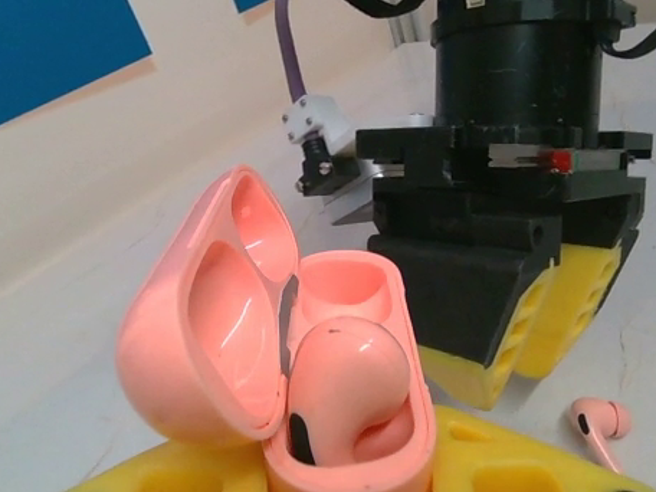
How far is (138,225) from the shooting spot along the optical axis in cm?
55.4

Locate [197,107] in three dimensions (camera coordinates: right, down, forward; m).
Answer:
(-0.150, -0.161, 0.653)

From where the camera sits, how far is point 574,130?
16.2 cm

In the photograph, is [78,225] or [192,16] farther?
[192,16]

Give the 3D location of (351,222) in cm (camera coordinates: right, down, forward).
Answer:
(1.1, -1.1, 26.2)

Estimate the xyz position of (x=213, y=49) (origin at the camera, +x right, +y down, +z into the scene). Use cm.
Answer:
(-13.3, -22.9, 65.3)

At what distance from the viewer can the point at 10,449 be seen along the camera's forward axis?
333mm

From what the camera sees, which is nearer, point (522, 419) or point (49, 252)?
point (522, 419)

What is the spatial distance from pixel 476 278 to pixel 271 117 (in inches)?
23.45

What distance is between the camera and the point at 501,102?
0.579 feet

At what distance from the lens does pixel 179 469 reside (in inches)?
2.75

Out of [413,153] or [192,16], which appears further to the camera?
[192,16]

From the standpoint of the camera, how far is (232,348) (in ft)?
0.243

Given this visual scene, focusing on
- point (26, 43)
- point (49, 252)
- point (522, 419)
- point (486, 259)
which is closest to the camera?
point (486, 259)

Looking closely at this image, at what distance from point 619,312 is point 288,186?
1.042ft

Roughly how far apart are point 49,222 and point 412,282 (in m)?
0.482

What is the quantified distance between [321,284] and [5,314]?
46.9 cm

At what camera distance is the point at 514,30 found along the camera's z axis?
17.1cm

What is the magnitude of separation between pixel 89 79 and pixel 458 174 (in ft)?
1.659

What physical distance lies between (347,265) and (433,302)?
8.2cm

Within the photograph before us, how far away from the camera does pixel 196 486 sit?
0.070 metres

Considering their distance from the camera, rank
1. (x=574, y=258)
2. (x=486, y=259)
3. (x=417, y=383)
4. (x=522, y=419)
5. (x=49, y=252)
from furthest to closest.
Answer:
1. (x=49, y=252)
2. (x=522, y=419)
3. (x=574, y=258)
4. (x=486, y=259)
5. (x=417, y=383)

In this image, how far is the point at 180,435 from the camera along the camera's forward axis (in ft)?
0.203
